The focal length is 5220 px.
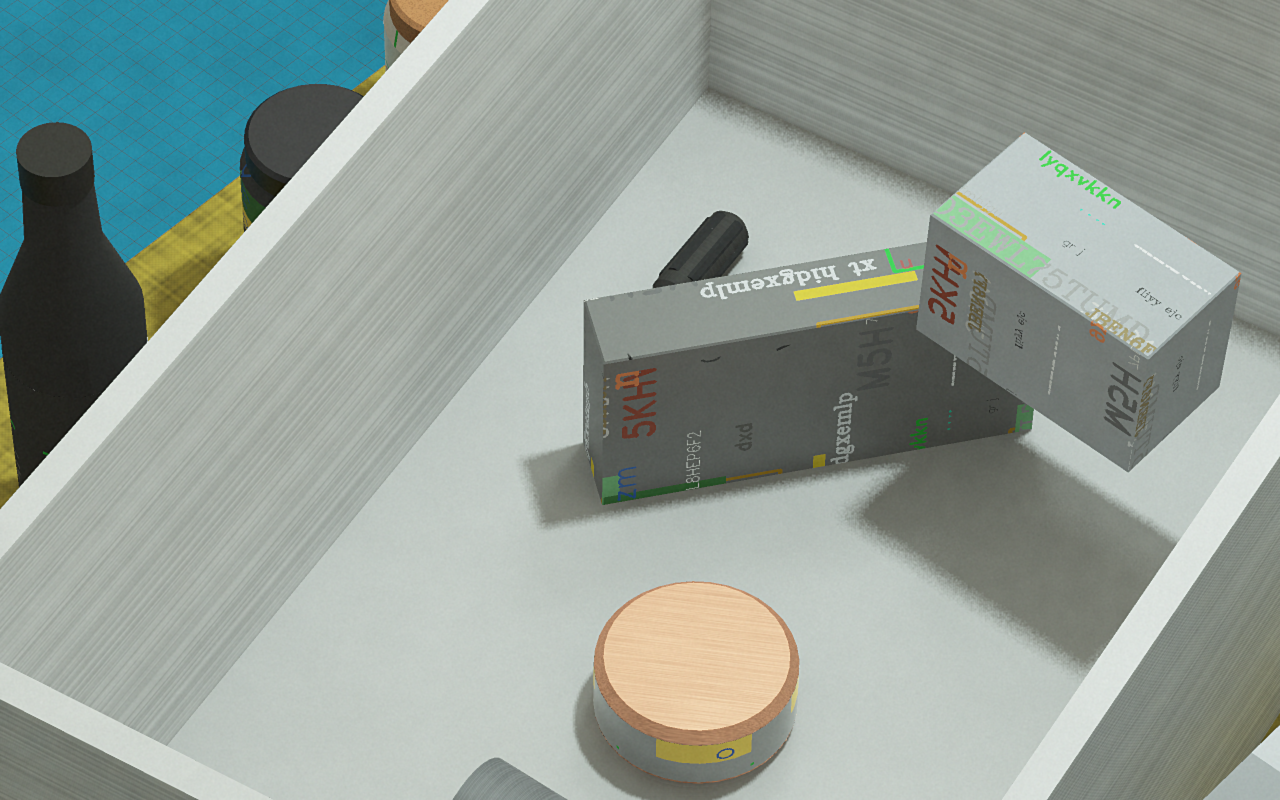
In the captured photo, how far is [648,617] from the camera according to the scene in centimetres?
216.6

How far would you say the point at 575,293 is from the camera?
232.9 cm

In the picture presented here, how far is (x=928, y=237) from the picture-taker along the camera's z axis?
2.14 m

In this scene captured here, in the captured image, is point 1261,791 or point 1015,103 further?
point 1015,103

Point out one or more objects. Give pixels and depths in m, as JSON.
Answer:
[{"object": "can", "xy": [695, 682], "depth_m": 2.144}, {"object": "screwdriver", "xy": [707, 251], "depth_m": 2.319}]

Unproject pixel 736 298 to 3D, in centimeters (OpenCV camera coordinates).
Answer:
(4.1, -4.3, 220.2)

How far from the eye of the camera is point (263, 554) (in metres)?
2.17

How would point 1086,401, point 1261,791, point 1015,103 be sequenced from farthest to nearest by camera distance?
1. point 1015,103
2. point 1086,401
3. point 1261,791

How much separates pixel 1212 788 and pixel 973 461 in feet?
0.70

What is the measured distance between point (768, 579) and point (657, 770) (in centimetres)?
11.8

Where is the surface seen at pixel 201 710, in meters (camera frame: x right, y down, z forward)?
(-0.183, 0.129, 2.175)

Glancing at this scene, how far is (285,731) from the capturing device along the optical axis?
216.9 cm

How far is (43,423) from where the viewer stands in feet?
7.07

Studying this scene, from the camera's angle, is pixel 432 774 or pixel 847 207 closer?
pixel 432 774

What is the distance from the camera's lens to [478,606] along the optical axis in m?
2.21

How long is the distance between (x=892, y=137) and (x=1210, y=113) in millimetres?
180

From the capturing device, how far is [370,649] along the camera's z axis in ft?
7.21

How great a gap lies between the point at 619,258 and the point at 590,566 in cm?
17.8
